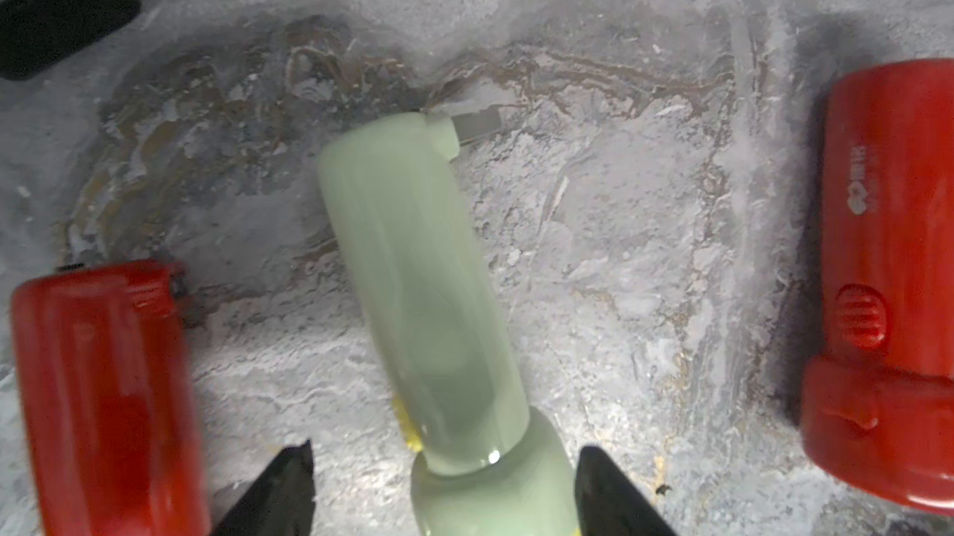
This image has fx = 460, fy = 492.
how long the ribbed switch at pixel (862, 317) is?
18 mm
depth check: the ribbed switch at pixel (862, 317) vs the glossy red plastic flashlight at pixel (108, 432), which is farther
the ribbed switch
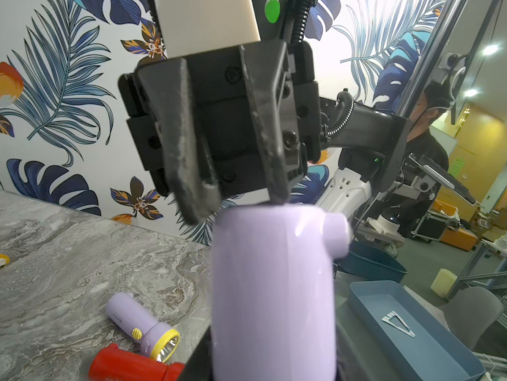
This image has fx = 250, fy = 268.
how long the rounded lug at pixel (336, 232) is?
14 mm
